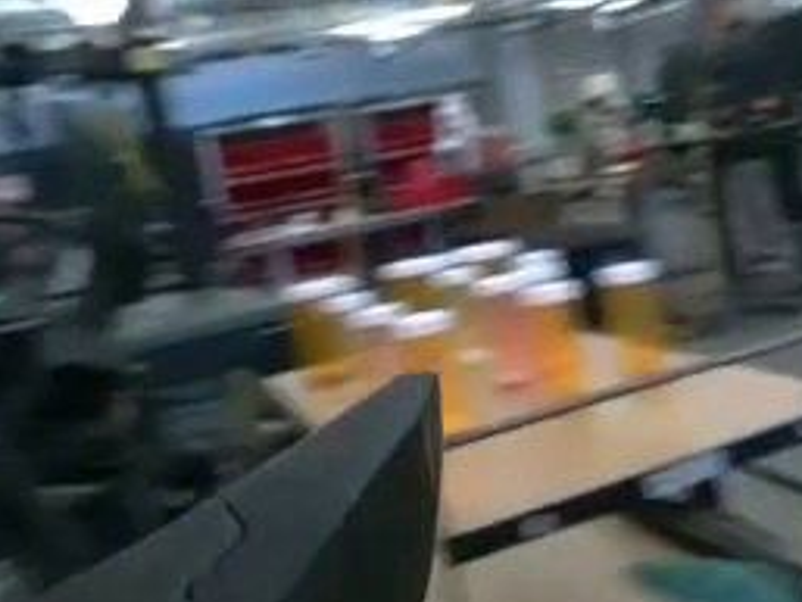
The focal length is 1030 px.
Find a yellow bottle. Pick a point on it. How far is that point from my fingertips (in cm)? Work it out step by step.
Where the fingertips would meet: pixel (653, 416), depth: about 10.9 cm
Yellow bottle: pixel (628, 282), depth: about 54.5 cm
Ahead = object depth - fingertip depth = 54.5 - 10.9 = 43.6 cm
Right of the fingertips: about 2.9 cm
Down from the fingertips: about 0.3 cm
Straight-line distance = sqrt(ahead^2 + right^2 + down^2) = sqrt(43.6^2 + 2.9^2 + 0.3^2) = 43.7 cm
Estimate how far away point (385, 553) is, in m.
0.083
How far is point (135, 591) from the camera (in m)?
0.062
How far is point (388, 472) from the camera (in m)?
0.083
